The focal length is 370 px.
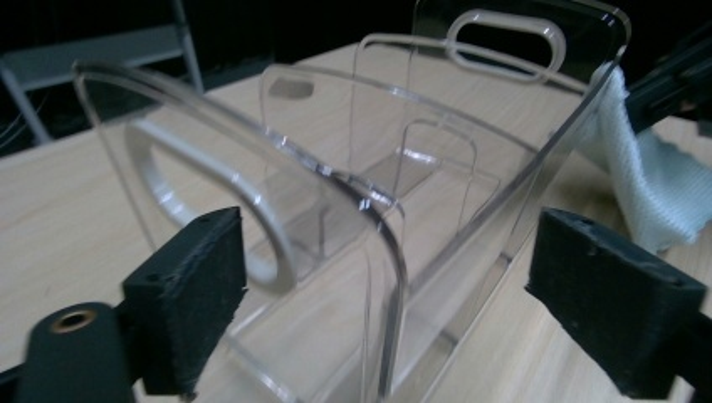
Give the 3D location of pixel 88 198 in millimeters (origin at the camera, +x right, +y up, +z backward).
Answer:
(-220, 2, -297)

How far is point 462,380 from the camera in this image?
18.5 centimetres

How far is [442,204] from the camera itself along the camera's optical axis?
30.3cm

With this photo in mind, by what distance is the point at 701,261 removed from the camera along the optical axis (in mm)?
252

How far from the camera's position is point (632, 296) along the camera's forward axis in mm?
68

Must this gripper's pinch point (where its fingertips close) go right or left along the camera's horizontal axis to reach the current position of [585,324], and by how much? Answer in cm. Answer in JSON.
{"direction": "right", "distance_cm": 4.1}

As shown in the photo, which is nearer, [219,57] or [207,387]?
[207,387]

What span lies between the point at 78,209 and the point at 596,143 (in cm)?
39.9

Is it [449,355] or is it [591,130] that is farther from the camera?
[591,130]

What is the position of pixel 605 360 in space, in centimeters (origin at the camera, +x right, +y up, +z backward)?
(5.2, -3.3, -7.6)

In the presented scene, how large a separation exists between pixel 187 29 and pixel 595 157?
201.6 cm

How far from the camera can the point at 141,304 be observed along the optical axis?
6.1 cm

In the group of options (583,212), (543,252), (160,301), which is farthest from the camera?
(583,212)

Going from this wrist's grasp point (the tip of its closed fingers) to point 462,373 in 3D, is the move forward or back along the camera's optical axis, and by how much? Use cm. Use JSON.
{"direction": "forward", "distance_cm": 7.4}

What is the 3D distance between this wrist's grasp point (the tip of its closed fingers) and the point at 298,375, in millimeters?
116

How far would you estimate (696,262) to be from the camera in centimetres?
25.0

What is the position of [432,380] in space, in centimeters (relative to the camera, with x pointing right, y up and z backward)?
(3.9, -9.1, -18.5)

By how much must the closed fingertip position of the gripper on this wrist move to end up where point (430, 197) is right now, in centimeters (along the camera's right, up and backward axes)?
(5.4, 1.1, -19.6)

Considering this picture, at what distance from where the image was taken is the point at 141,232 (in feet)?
0.874

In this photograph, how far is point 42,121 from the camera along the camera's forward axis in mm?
1660

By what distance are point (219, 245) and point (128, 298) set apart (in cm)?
2.1

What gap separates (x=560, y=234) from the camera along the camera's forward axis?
0.281 ft

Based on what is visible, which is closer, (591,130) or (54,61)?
(591,130)

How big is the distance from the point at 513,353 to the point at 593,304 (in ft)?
0.455

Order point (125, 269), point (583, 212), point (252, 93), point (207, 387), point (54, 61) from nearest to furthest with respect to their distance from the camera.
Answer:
point (207, 387) < point (125, 269) < point (583, 212) < point (252, 93) < point (54, 61)

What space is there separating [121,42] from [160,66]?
1.432ft

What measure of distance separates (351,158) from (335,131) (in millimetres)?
56
